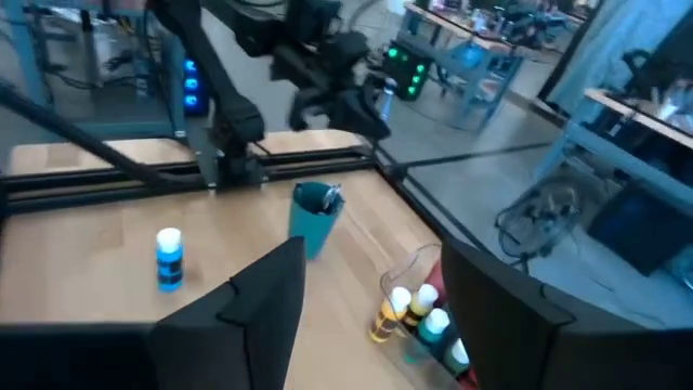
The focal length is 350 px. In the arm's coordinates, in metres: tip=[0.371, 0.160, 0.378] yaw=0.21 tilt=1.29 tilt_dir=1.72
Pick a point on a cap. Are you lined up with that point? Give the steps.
Cap: at (436, 321)
Spot straight below the gripper: below the picture
Gap right in the picture ≈ 0.184 m
Gap up in the picture ≈ 0.193 m
Picture right, in the arm's axes = (cos(yaw), sin(yaw)) = (cos(0.21), sin(0.21)) = (0.978, 0.208)
Picture up, in the arm's axes = (-sin(yaw), cos(yaw)) = (-0.208, 0.978)
Move = gap right · picture right + gap up · picture up = 0.184 · (0.978, 0.208) + 0.193 · (-0.208, 0.978) = (0.140, 0.227) m
Goal = tip + move = (0.371, 0.160) + (0.140, 0.227) = (0.511, 0.387) m
Length of the move = √(0.140² + 0.227²) = 0.267 m
Lined up (within 0.02 m)? 0.267 ≥ 0.02, so no
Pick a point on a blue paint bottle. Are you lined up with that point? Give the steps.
Blue paint bottle: at (169, 237)
Spot straight below the gripper: below the picture
Gap right in the picture ≈ -0.180 m
Gap up in the picture ≈ 0.253 m
Picture right, in the arm's axes = (cos(yaw), sin(yaw)) = (cos(0.21), sin(0.21)) = (0.978, 0.208)
Picture up, in the arm's axes = (-sin(yaw), cos(yaw)) = (-0.208, 0.978)
Move = gap right · picture right + gap up · picture up = -0.180 · (0.978, 0.208) + 0.253 · (-0.208, 0.978) = (-0.229, 0.210) m
Goal = tip + move = (0.371, 0.160) + (-0.229, 0.210) = (0.142, 0.370) m
Length of the move = √((-0.229)² + 0.210²) = 0.311 m
Lined up (within 0.02 m)? 0.311 ≥ 0.02, so no
